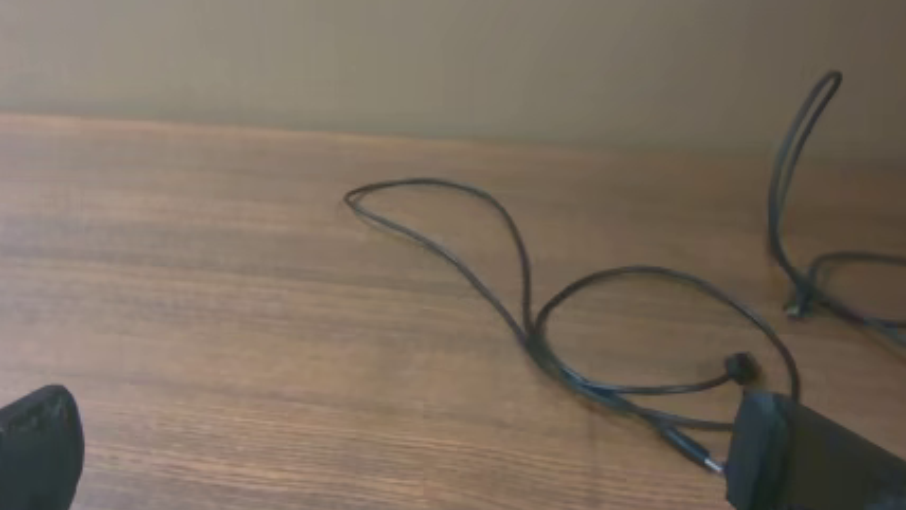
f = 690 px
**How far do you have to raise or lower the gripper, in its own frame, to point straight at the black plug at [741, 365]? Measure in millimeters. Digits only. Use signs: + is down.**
172

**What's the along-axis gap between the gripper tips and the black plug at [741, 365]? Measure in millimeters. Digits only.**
216

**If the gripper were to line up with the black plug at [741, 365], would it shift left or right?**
right

